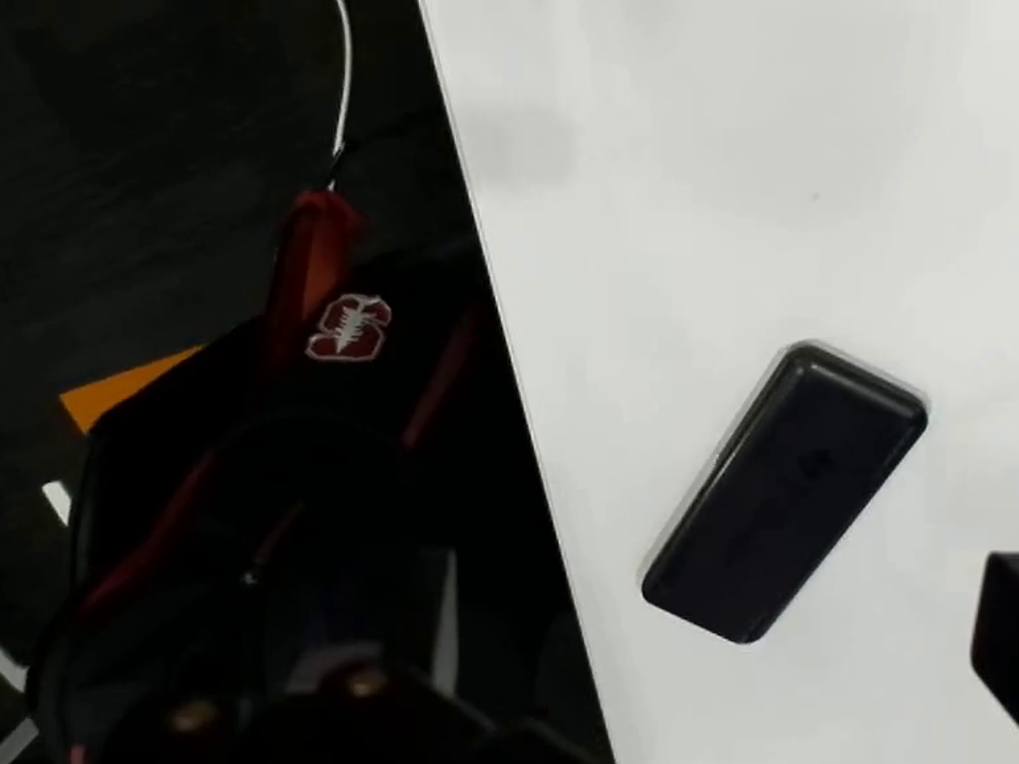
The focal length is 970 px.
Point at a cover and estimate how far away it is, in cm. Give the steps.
Location: (769, 514)
Edge pixels: (716, 454), (842, 537)
Size in the image = √((842 - 716)² + (537 - 454)²) = 151 px
Actual size ≈ 8.9 cm
Depth = focal length · actual size / size in the image = 970 · 8.9 / 151 = 57.2 cm
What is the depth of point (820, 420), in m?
0.53
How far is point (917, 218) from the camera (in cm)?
48.1
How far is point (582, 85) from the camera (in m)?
0.48
